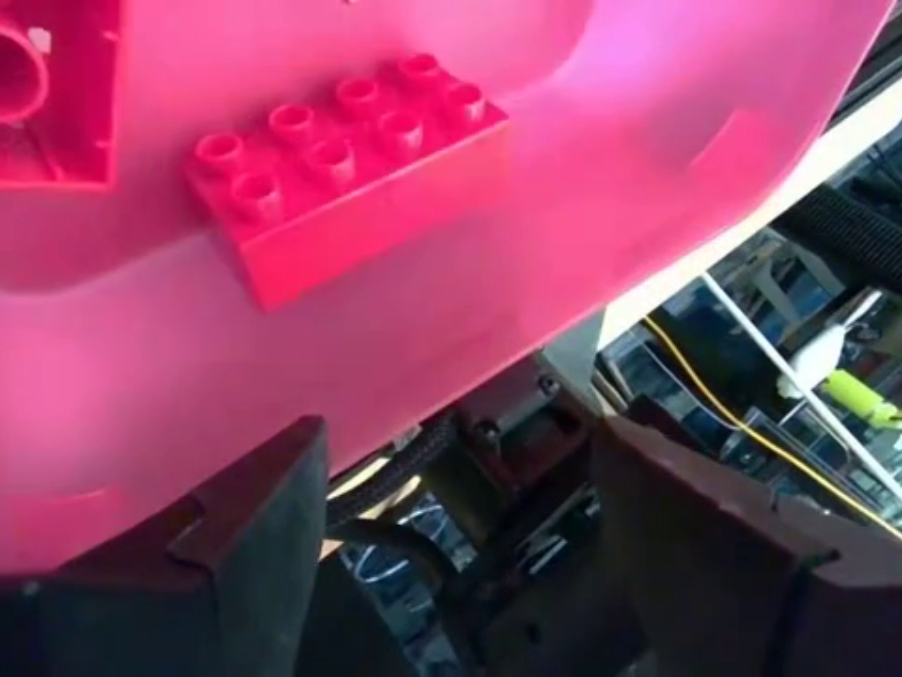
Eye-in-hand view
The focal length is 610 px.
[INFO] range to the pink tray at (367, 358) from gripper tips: 3.1 cm
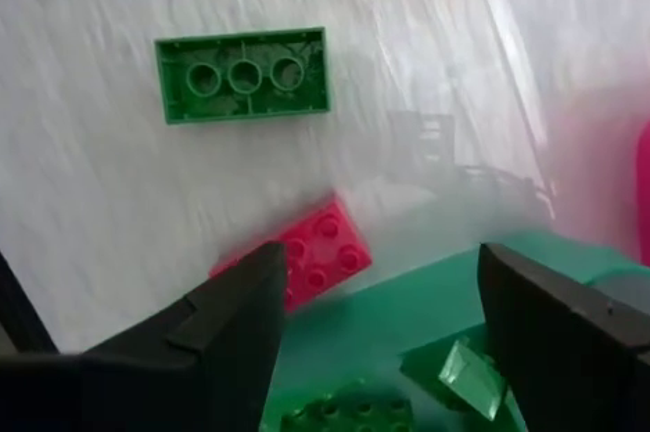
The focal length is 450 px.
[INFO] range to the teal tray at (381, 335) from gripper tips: 6.7 cm
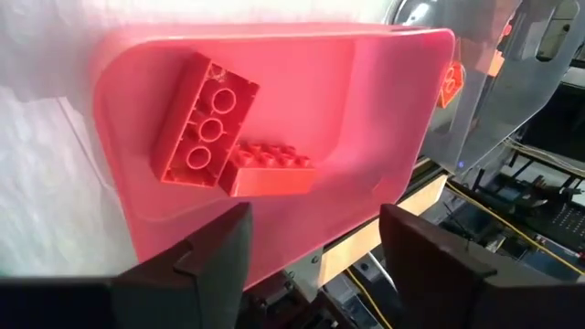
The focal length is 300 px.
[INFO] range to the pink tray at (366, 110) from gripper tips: 15.5 cm
